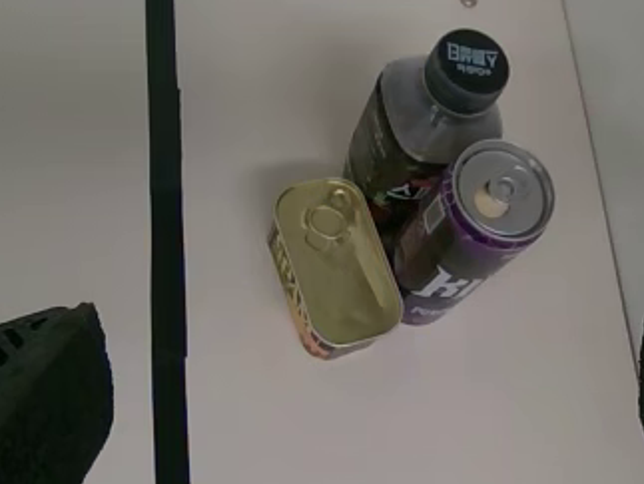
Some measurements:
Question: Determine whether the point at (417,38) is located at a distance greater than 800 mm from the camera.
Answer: No

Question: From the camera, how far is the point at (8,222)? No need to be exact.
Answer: 479 mm

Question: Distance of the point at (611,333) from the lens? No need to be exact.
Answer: 531 mm

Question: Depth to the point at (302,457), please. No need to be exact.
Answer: 460 mm

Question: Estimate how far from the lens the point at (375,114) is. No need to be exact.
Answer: 433 mm

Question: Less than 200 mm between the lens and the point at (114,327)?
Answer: No

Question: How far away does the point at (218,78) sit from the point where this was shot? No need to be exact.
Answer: 541 mm

